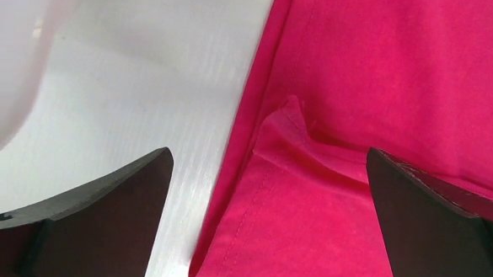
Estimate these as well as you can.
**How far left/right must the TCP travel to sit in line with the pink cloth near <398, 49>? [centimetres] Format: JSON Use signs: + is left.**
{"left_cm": -7.7}

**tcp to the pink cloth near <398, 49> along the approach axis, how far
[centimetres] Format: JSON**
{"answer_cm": 7.0}

